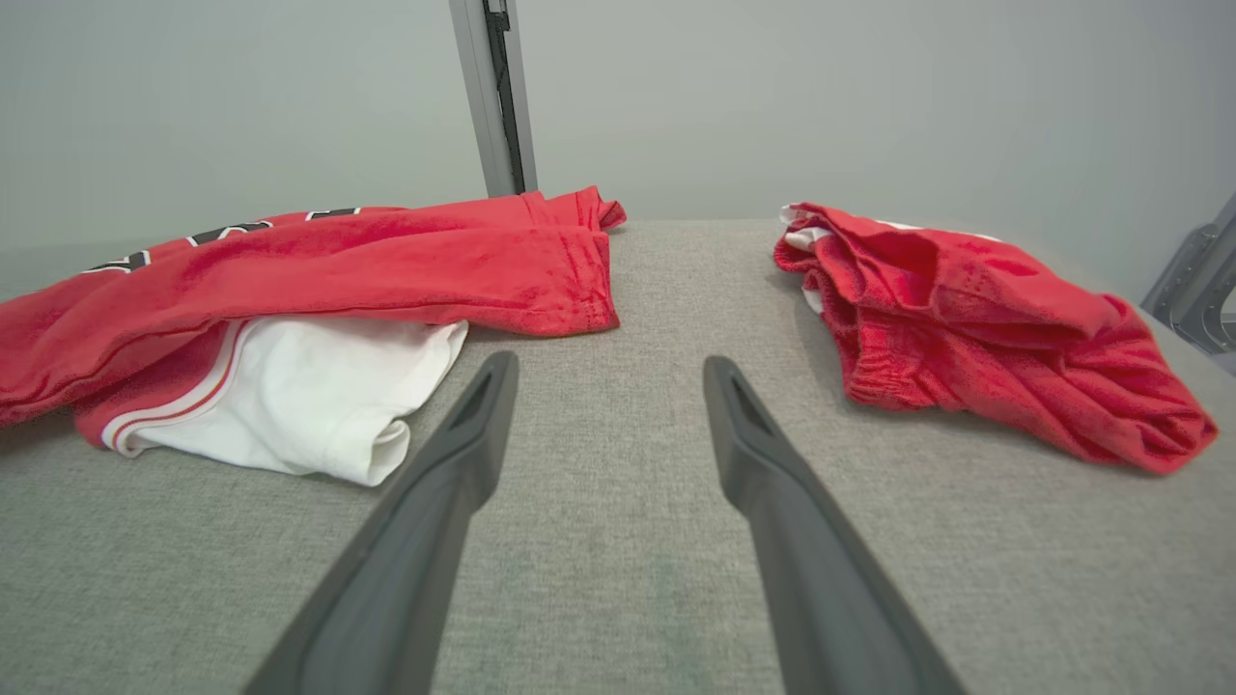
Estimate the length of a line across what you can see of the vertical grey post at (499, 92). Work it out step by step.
Physical span: about 7.1 cm
Endpoints: (468, 99), (524, 88)
Span in the image = sqrt((524 - 468)^2 + (99 - 88)^2) = 57 px
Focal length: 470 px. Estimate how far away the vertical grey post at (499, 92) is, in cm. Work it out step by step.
Depth = focal length * physical span / span in the image = 470 * 7.1 / 57 = 58.5 cm
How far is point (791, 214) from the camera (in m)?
0.284
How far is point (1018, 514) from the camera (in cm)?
15.9
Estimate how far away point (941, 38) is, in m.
0.531
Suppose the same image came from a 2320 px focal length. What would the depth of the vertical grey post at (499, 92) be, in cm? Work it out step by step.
Depth = focal length * physical span / span in the image = 2320 * 7.1 / 57 = 289.0 cm
